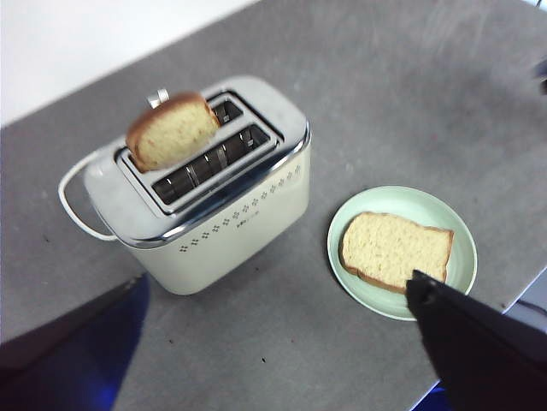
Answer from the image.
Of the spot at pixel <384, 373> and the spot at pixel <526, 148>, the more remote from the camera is the spot at pixel <526, 148>.
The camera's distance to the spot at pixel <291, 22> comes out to 831 mm.
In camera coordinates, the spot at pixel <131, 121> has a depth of 706 mm.
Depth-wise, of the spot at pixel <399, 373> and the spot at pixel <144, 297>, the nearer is the spot at pixel <144, 297>.
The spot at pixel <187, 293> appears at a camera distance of 519 mm.
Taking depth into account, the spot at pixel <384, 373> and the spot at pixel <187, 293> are 269 mm apart.
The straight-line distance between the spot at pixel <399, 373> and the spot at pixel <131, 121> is 595 mm.
